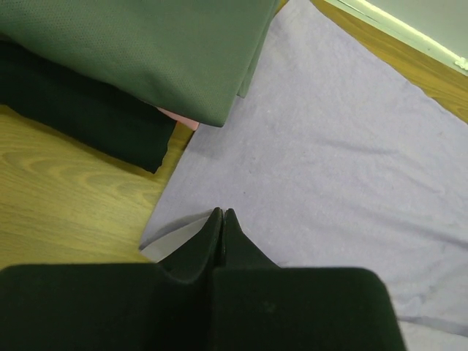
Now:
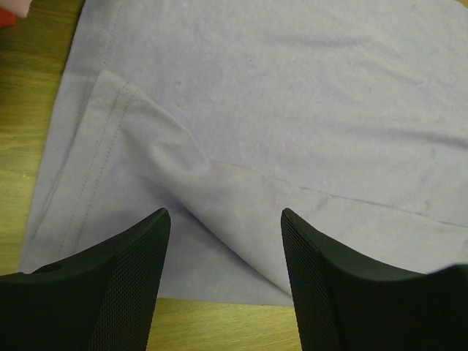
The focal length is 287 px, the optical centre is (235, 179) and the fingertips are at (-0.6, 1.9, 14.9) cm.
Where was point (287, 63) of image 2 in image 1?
[329, 158]
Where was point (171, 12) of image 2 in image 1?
[259, 115]
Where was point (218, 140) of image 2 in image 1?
[270, 200]
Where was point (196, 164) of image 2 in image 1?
[252, 212]
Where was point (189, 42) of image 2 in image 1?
[266, 134]
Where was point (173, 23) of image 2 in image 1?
[259, 121]
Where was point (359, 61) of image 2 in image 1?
[386, 166]
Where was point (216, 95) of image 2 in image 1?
[276, 170]
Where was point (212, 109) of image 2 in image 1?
[271, 179]
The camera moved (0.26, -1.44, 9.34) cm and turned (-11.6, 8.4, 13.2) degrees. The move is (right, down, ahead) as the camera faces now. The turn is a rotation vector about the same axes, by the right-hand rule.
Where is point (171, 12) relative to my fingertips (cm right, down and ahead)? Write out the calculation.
Same point in image 1: (259, 115)
Lens distortion: small
Corrected for the turn = (259, 115) rotated by (11.6, -8.4, -13.2) degrees = (194, 51)
Disparity in y = 51 - 12 = 39 px
Pixels from centre = 51 - 179 = -128 px
Depth = (focal length * move down - pixels from centre * move ahead) / disparity = (287 * (-1.44) - (-128) * 9.34) / 39 = (-413.28 - (-1195.52)) / 39 = 782.24 / 39 = 20.1 cm
Right of the camera = (x - centre x) * depth / focal length = (171 - 235) * 20.1 / 287 = -4.5 cm
Down from the camera = (y - centre y) * depth / focal length = (12 - 179) * 20.1 / 287 = -11.7 cm
From the fingertips = (right, down, depth) - fingertips = (-4.5, -11.7, 20.1) - (-0.6, 1.9, 14.9) = (-3.9, -13.6, 5.2) cm
Between the fingers? no
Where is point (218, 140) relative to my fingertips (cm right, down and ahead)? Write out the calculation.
Same point in image 1: (270, 200)
Lens distortion: small
Corrected for the turn = (270, 200) rotated by (11.6, -8.4, -13.2) degrees = (225, 138)
Disparity in x = 225 - 218 = 7 px, too small to triangulate
Estimated depth ≈ 19.9 cm
Right of the camera = (x - centre x) * depth / focal length = (218 - 235) * 19.9 / 287 = -1.2 cm
Down from the camera = (y - centre y) * depth / focal length = (140 - 179) * 19.9 / 287 = -2.7 cm
From the fingertips = (right, down, depth) - fingertips = (-1.2, -2.7, 19.9) - (-0.6, 1.9, 14.9) = (-0.6, -4.6, 5.0) cm
Between the fingers? no
